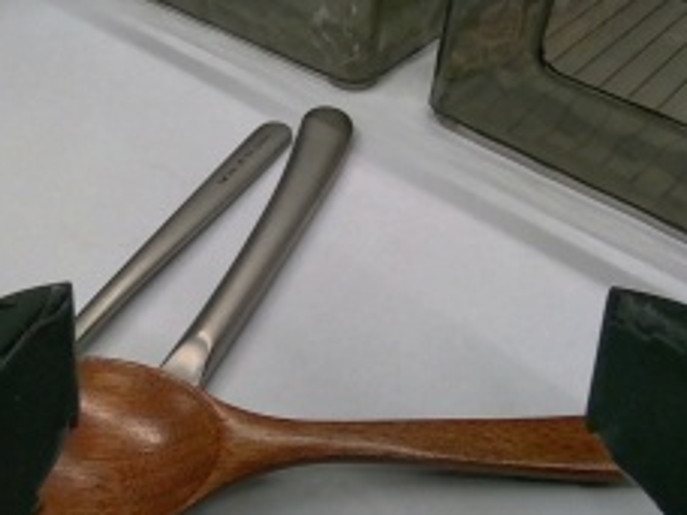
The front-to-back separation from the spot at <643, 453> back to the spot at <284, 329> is 3.3 in.
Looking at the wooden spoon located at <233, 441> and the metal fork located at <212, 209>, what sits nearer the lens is the wooden spoon.
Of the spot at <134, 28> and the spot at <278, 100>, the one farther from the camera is the spot at <134, 28>.
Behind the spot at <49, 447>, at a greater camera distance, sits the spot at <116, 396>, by 1.9 in.
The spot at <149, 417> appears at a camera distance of 5.0 in.
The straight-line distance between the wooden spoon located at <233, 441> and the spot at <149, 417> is 0.7 in.
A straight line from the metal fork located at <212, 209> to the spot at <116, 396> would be 3.0 in long.
